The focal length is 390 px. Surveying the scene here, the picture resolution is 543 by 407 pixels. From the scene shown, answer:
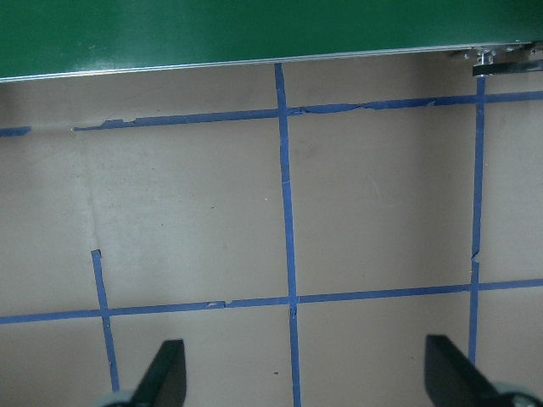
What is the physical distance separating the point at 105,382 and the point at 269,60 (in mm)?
472

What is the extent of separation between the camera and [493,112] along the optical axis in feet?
1.557

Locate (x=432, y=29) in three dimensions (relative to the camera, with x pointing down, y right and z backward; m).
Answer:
(-0.173, 0.156, -0.389)

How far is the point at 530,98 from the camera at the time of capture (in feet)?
1.549

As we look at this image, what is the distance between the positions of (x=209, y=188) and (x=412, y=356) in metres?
0.355

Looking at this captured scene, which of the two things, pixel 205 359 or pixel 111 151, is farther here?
pixel 205 359

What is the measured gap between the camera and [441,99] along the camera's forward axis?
18.53 inches

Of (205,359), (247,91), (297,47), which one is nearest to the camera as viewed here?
(297,47)

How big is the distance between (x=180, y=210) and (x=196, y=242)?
0.045 m

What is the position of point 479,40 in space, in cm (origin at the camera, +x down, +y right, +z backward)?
(-16.3, 20.4, -39.0)

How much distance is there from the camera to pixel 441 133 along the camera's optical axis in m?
0.478

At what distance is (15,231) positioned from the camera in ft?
1.619

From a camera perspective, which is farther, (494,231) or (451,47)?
(494,231)

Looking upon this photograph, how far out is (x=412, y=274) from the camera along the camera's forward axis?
0.512 metres

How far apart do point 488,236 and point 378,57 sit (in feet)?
0.876

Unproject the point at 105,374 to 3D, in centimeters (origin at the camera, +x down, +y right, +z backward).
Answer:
(23.4, -23.1, -53.3)

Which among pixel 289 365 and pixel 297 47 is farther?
pixel 289 365

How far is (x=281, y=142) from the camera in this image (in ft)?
1.566

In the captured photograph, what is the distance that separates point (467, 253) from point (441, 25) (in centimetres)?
28.2

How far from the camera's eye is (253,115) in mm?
471

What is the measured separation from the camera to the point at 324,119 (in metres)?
0.473

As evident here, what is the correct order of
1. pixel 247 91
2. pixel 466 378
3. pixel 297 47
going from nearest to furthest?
1. pixel 466 378
2. pixel 297 47
3. pixel 247 91

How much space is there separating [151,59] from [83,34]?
0.230 ft
